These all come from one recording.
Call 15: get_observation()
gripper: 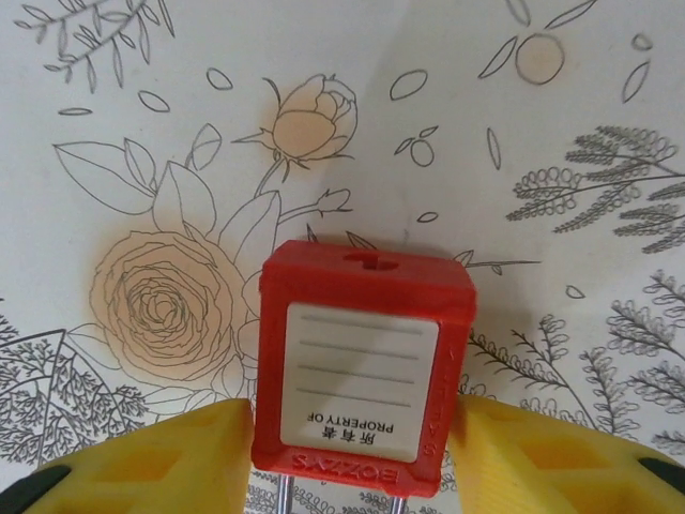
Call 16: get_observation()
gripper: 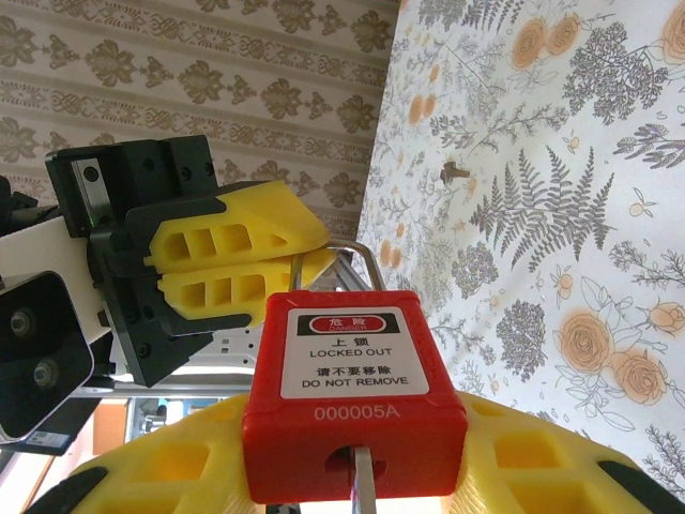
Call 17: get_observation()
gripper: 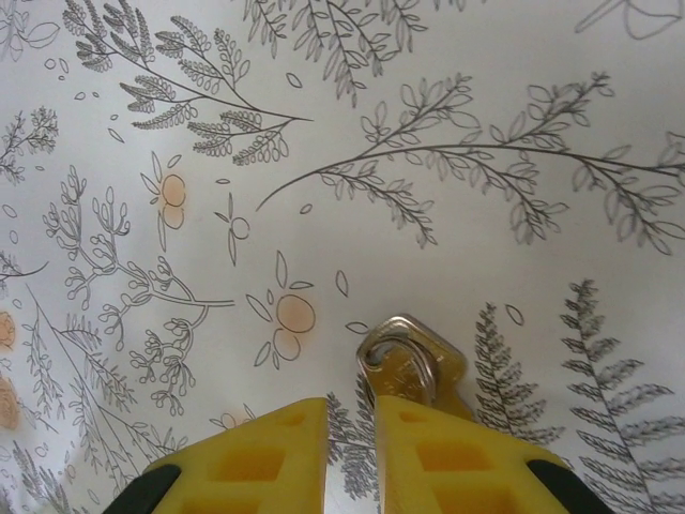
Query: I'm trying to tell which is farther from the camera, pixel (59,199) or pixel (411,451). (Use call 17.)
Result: pixel (59,199)
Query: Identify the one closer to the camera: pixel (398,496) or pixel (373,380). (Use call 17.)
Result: pixel (398,496)
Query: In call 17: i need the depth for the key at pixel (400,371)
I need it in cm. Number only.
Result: 10.3
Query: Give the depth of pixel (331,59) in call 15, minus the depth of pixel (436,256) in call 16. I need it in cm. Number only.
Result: -38.9
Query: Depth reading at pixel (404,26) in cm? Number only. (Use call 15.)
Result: 8.2
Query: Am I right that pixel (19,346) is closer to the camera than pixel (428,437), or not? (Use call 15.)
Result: No.
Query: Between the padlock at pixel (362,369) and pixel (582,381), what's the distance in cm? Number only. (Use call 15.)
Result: 5.5
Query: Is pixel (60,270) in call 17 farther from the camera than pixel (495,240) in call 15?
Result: Yes.
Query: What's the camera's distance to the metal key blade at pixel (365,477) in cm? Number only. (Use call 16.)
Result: 6.8
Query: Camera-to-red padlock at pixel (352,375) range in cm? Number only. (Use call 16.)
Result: 7.8
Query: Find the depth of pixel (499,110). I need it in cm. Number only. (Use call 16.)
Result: 38.7
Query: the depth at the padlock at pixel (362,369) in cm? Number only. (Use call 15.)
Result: 7.7
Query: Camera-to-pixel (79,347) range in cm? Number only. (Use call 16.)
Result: 14.8
